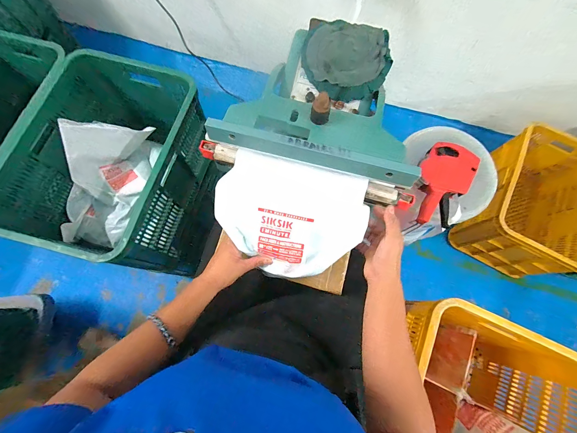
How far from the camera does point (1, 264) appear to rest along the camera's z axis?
42.50 inches

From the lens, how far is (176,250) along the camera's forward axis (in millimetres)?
833

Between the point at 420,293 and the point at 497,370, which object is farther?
the point at 420,293

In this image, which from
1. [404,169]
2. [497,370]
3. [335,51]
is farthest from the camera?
[497,370]

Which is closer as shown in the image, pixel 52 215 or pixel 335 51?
pixel 335 51

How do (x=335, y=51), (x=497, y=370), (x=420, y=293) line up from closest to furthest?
(x=335, y=51) < (x=497, y=370) < (x=420, y=293)

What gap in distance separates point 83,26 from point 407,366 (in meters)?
1.837

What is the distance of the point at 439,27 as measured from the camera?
3.143 ft

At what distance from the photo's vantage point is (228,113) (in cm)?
44.5

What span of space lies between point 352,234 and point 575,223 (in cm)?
116.7

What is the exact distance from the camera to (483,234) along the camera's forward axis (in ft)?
3.287

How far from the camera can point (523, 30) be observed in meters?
0.891

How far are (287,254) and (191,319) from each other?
18.6 centimetres

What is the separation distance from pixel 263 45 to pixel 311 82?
946 millimetres

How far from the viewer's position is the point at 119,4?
1251 mm

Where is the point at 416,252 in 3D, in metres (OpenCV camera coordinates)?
(0.592, 0.166, 1.214)

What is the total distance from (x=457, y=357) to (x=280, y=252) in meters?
0.578

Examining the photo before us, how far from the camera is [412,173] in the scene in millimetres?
418

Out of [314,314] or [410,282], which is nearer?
[314,314]

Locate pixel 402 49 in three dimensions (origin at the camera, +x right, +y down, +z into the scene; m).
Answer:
(0.449, -0.657, 1.036)

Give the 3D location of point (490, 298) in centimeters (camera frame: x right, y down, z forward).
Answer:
(93.1, 37.9, 120.8)

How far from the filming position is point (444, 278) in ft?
4.056

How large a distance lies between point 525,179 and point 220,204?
1470mm
